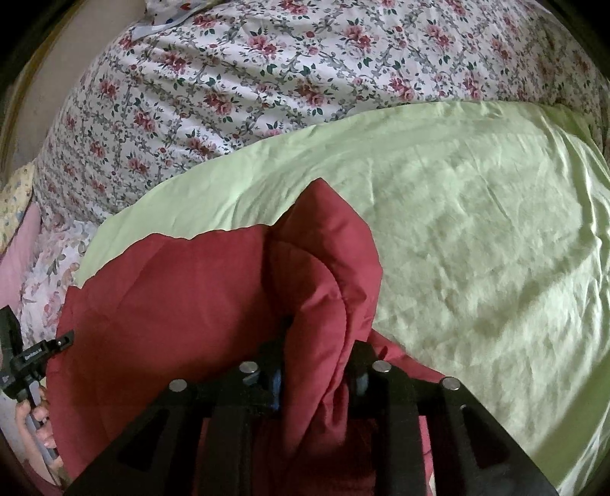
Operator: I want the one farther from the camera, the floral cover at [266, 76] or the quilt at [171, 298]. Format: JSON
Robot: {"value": "floral cover"}
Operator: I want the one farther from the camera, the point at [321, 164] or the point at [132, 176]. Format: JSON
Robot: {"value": "point at [132, 176]"}
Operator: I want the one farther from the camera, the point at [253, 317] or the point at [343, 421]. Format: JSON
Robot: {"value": "point at [253, 317]"}
